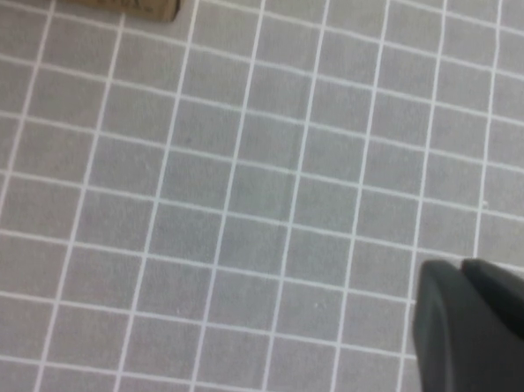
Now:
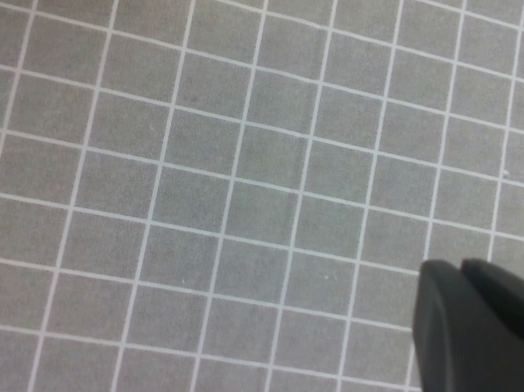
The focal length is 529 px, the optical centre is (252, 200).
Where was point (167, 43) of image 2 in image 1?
[162, 90]
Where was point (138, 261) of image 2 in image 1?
[134, 292]
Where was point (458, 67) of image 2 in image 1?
[436, 107]
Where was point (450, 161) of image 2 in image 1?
[431, 194]
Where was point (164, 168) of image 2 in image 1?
[160, 204]
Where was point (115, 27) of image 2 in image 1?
[114, 77]
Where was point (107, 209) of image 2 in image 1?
[105, 243]
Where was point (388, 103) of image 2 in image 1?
[371, 141]
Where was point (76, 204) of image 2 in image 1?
[76, 240]
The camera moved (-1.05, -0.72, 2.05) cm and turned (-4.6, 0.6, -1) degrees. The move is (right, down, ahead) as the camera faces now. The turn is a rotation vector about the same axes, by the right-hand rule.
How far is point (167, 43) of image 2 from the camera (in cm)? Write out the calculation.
Same point in image 1: (162, 90)
Lens distortion: small
Without the rotation = (162, 90) rotated by (4.6, -0.6, 1) degrees = (157, 43)
Parallax in x = 157 - 167 = -10 px
Pixels from centre = 157 - 252 = -95 px
Depth = (focal length * move right - pixels from centre * move ahead) / parallax = (529 * (-1.05) - (-95) * 2.05) / (-10) = (-555.45 - (-194.75)) / (-10) = -360.7 / (-10) = 36.1 cm
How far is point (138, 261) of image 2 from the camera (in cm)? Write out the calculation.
Same point in image 1: (134, 292)
Lens distortion: small
Without the rotation = (134, 292) rotated by (4.6, -0.6, 1) degrees = (128, 247)
Parallax in y = 247 - 261 = -14 px
Pixels from centre = 247 - 200 = 47 px
Depth = (focal length * move down - pixels from centre * move ahead) / parallax = (529 * (-0.72) - 47 * 2.05) / (-14) = (-380.88 - 96.35) / (-14) = -477.23 / (-14) = 34.1 cm
